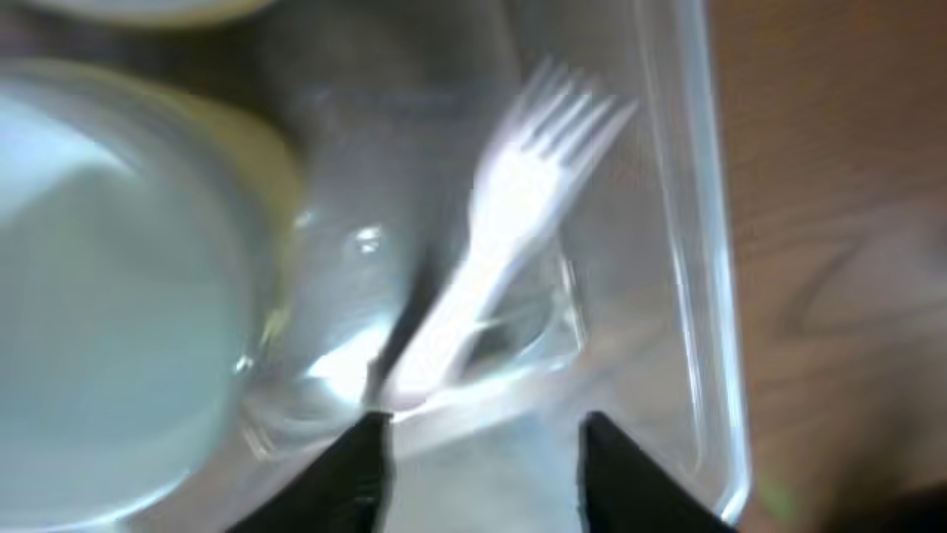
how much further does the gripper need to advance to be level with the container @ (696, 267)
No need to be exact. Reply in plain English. The container is 5 inches ahead.
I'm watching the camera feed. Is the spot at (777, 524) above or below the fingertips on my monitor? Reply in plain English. In the photo, the spot at (777, 524) is below the fingertips.
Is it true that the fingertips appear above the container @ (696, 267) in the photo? No.
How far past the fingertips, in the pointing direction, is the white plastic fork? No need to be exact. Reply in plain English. 5 inches ahead.
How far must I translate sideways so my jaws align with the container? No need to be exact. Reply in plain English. Roughly 4 inches to the right for the container.
